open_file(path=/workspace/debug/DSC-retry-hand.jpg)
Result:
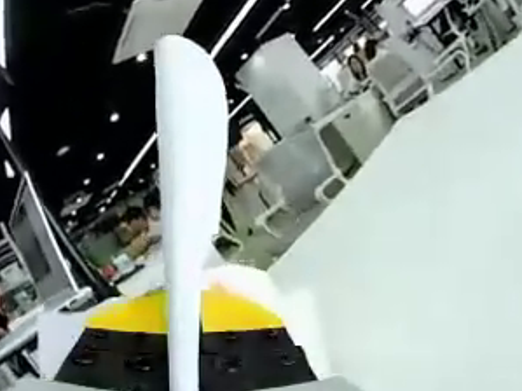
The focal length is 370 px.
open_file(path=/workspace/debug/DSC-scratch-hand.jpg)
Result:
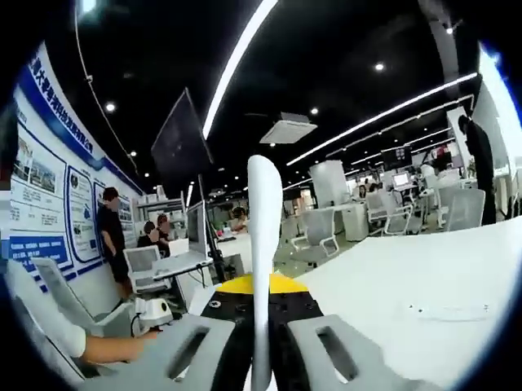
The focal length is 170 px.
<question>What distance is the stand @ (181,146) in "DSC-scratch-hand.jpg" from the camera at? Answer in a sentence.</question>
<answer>The stand @ (181,146) in "DSC-scratch-hand.jpg" sits about 698 mm away.</answer>
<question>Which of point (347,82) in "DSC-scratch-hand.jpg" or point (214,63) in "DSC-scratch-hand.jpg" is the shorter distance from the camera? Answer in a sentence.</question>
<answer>Point (214,63) in "DSC-scratch-hand.jpg" is nearer the lens.</answer>
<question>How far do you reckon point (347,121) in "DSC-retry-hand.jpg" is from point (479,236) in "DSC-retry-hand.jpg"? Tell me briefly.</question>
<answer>Around 3367 mm, point to point.</answer>
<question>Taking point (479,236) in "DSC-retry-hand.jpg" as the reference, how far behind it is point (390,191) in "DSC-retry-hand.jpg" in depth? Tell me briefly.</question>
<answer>Approximately 288 mm.</answer>
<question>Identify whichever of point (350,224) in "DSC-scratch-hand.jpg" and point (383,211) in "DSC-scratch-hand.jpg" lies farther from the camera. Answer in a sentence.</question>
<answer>Point (350,224) in "DSC-scratch-hand.jpg" is further.</answer>
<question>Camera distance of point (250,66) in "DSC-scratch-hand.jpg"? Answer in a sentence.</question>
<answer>I'd say 1870 mm.</answer>
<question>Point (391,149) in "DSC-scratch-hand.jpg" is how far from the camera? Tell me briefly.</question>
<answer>Around 2064 mm.</answer>
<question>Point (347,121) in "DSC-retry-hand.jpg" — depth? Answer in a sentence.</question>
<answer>I'd say 3495 mm.</answer>
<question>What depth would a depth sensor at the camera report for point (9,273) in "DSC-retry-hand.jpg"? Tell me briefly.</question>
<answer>3722 mm or so.</answer>
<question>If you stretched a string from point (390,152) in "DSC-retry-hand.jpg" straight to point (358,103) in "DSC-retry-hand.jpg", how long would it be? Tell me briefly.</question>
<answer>About 2761 mm.</answer>
